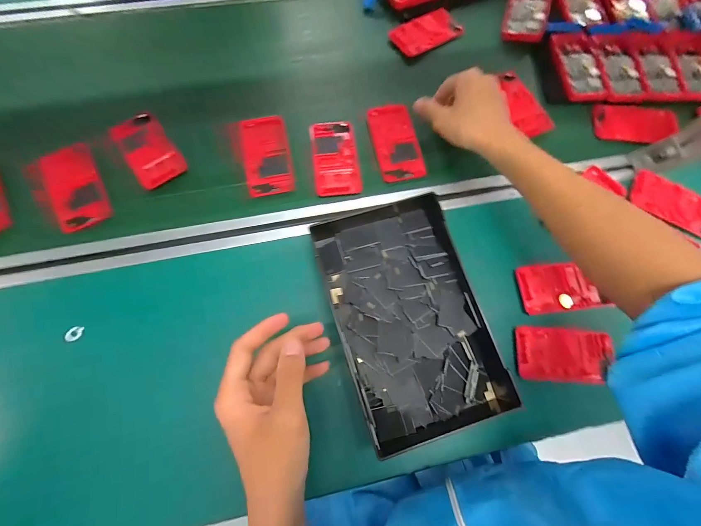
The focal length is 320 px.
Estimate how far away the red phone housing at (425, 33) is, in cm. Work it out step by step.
Opposite edges: (394, 46), (453, 19)
Actual size ≈ 10.8 cm
Size in the image = sqrt((453 - 394)^2 + (46 - 19)^2) = 65 px
Depth = focal length * actual size / size in the image = 320 * 10.8 / 65 = 53.2 cm
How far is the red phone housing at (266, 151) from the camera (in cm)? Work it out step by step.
Opposite edges: (259, 118), (273, 194)
Actual size ≈ 10.9 cm
Size in the image = sqrt((273 - 259)^2 + (194 - 118)^2) = 77 px
Depth = focal length * actual size / size in the image = 320 * 10.9 / 77 = 45.3 cm
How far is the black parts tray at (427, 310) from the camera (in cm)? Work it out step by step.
Opposite edges: (375, 208), (450, 431)
Actual size ≈ 27.8 cm
Size in the image = sqrt((450 - 375)^2 + (431 - 208)^2) = 235 px
Depth = focal length * actual size / size in the image = 320 * 27.8 / 235 = 37.9 cm
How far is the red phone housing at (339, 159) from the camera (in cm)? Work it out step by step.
Opposite edges: (332, 122), (339, 195)
Actual size ≈ 10.5 cm
Size in the image = sqrt((339 - 332)^2 + (195 - 122)^2) = 73 px
Depth = focal length * actual size / size in the image = 320 * 10.5 / 73 = 46.0 cm
